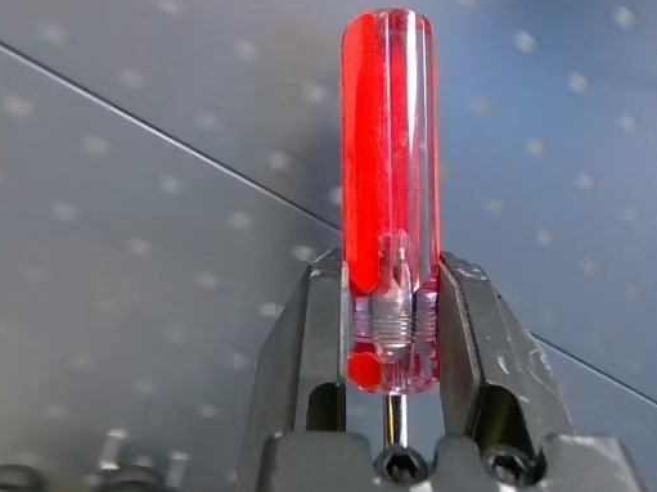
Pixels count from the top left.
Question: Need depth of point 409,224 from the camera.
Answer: about 10.8 centimeters

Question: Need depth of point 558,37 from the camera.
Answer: about 15.8 centimeters

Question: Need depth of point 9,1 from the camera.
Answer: about 14.2 centimeters

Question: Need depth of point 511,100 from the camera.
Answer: about 16.4 centimeters

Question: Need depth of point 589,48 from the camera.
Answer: about 16.0 centimeters

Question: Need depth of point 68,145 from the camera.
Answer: about 15.6 centimeters

